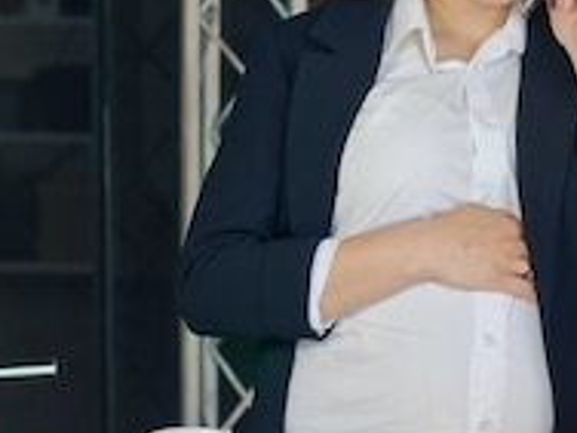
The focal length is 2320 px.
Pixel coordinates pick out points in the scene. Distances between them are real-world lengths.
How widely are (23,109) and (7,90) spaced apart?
42 mm

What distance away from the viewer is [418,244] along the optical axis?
2.44 m

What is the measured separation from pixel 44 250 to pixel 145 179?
216 millimetres

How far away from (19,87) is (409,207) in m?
1.66

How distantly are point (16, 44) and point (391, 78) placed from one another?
1571 mm

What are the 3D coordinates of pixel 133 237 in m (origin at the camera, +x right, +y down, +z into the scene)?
(-0.27, 0.04, 4.15)

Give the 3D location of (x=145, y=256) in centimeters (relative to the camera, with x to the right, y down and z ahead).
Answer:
(-25, 7, 416)

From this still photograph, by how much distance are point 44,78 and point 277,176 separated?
1.57 metres

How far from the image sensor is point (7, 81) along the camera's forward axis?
408 cm

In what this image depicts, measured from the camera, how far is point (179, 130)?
4113mm

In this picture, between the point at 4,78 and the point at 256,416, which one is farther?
the point at 4,78

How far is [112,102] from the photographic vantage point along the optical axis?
4111mm

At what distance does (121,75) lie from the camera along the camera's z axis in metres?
4.11

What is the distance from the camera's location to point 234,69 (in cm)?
415

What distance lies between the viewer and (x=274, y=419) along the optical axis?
2596mm

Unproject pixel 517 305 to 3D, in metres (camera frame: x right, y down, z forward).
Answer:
(0.25, 0.10, 2.52)

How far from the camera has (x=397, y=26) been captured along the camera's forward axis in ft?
8.62

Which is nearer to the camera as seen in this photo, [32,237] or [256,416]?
[256,416]

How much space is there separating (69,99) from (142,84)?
0.43ft

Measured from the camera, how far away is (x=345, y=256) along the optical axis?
245 cm
